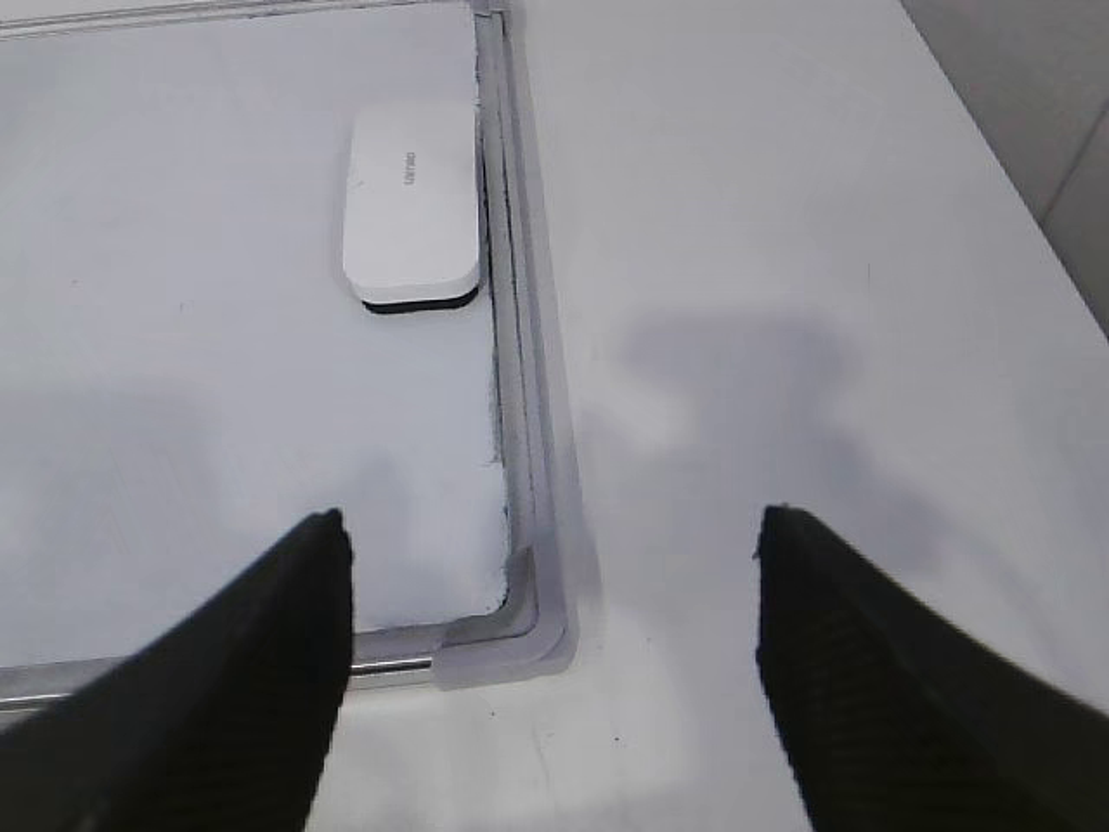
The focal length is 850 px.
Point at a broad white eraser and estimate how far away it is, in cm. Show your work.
Position in the image: (409, 224)
Opposite edges: (348, 201), (478, 199)
Span in pixels = sqrt((478 - 348)^2 + (201 - 199)^2) = 130 px
Real span: about 6.1 cm
Distance = focal length * real span / span in pixels = 850 * 6.1 / 130 = 39.9 cm
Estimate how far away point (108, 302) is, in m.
0.405
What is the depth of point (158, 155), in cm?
46.8
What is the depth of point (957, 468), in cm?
34.3
